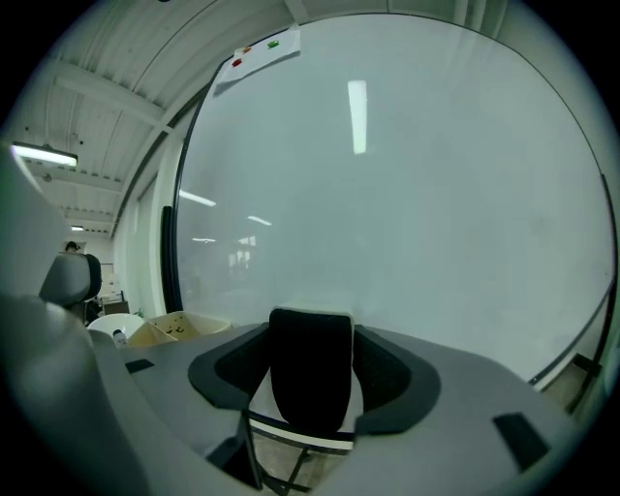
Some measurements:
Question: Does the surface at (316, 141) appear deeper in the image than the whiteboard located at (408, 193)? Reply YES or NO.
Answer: YES

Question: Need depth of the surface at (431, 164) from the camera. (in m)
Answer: 0.084 m

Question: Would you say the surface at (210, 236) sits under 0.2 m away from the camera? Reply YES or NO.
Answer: YES

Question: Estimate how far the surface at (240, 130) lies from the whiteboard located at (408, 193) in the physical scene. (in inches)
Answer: 7.9 in

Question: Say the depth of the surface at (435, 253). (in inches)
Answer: 3.3 in

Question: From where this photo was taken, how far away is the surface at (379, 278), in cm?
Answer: 9.6 cm

